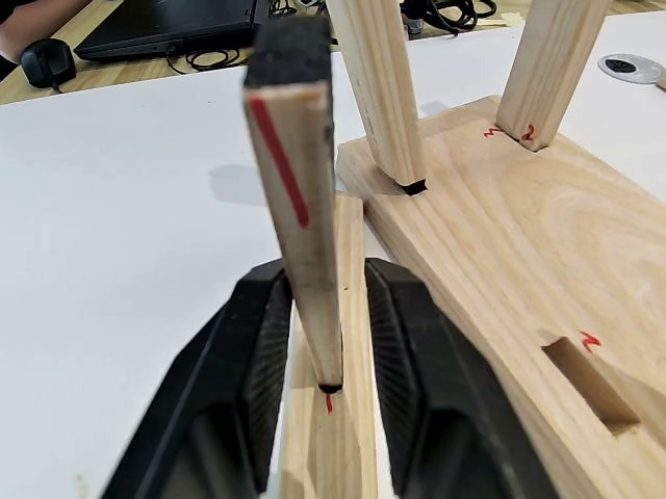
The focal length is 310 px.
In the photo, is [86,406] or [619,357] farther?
[86,406]

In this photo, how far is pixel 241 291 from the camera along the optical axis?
7.6 centimetres

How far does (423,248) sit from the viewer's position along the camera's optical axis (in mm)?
163

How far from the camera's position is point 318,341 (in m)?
0.095

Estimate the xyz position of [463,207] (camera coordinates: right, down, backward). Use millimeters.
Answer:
(75, -28, -177)

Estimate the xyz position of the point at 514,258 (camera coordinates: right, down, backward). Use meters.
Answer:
(0.091, 0.000, -0.156)

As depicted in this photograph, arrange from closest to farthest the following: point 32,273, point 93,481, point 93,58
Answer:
point 93,481 → point 32,273 → point 93,58

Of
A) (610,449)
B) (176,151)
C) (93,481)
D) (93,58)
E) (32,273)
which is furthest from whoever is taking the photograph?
(93,58)

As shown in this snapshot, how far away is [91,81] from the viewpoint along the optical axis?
1.295ft

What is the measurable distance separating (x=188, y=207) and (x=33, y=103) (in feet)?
0.993

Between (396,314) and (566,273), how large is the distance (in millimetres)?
126

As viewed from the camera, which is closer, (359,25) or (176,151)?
(359,25)

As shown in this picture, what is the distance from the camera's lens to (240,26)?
404 millimetres

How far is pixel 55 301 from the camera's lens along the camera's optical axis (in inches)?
7.60

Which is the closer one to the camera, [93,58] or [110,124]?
[110,124]

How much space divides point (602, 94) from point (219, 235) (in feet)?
1.132

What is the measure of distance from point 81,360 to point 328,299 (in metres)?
0.168

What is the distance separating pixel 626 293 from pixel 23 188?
41.6cm

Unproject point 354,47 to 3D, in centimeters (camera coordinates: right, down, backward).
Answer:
(1.0, -9.0, -13.6)

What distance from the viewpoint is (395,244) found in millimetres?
180

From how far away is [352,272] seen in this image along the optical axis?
159 millimetres

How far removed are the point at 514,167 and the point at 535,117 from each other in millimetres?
33

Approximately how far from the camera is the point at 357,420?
0.405 feet
